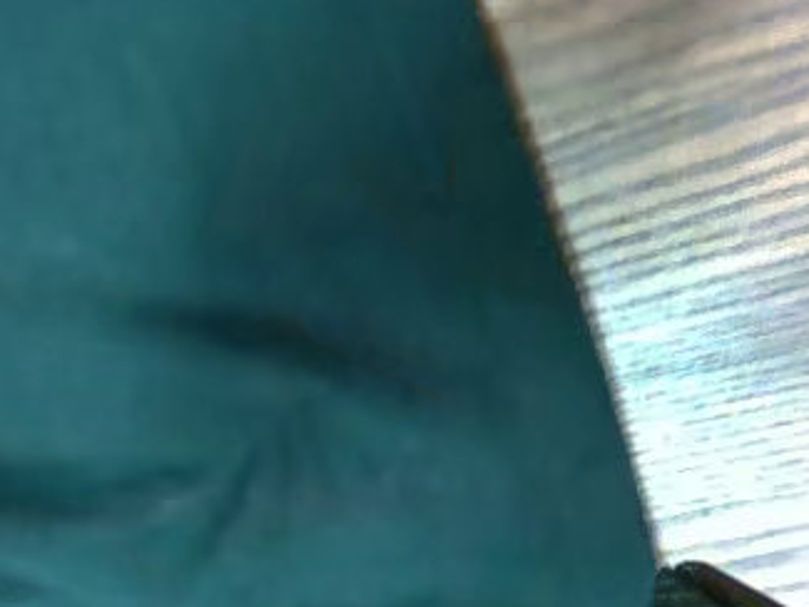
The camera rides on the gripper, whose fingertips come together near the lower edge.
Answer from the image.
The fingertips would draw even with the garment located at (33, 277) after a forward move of 3.6 in.
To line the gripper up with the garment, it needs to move 2.2 in left.
